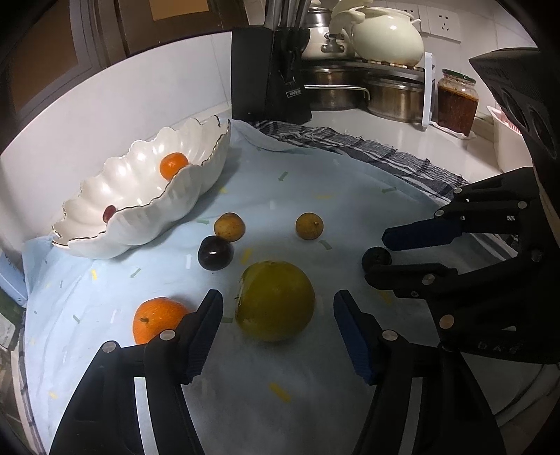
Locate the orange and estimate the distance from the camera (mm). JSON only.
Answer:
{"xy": [159, 319], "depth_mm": 108}

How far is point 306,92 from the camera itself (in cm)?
34.9

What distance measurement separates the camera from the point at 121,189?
290 millimetres

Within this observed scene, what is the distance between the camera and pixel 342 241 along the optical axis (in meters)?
0.16

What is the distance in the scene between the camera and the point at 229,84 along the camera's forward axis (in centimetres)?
40.5

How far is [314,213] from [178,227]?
14.0cm

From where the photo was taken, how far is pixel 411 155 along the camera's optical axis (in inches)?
9.38

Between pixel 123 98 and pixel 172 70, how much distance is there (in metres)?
0.11

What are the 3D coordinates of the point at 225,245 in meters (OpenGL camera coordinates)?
(-0.041, -0.006, -0.165)

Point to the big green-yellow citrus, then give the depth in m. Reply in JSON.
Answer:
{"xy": [274, 300], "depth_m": 0.102}

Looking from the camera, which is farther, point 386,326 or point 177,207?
point 177,207

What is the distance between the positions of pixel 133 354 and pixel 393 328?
0.455ft

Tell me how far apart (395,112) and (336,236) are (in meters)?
0.38

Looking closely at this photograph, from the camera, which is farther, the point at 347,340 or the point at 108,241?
the point at 108,241

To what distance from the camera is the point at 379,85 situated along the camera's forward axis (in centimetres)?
31.8

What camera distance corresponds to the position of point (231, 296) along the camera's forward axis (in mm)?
147

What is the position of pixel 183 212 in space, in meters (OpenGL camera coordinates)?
(-0.091, 0.024, -0.194)

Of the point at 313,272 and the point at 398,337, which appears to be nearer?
the point at 398,337
